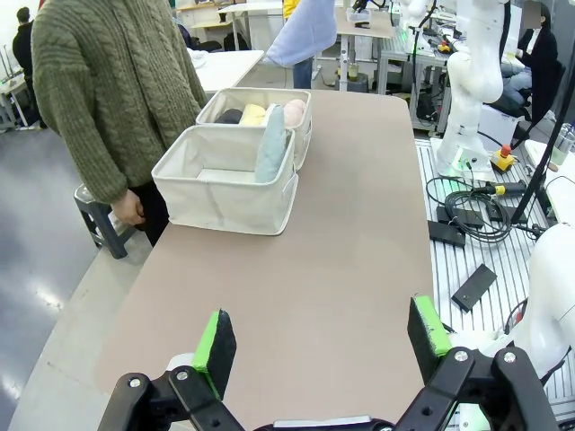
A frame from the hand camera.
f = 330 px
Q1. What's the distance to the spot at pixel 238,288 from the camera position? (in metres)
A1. Looks like 0.609 metres.

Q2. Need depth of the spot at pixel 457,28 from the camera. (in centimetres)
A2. Depth: 209.5 centimetres.

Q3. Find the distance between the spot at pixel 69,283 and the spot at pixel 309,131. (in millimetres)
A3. Best guess: 1738 millimetres.

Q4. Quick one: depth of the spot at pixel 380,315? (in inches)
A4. About 21.7 inches from the camera.

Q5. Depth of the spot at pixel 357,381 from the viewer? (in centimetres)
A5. The depth is 47.2 centimetres.

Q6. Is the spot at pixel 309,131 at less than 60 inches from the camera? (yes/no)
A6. Yes.

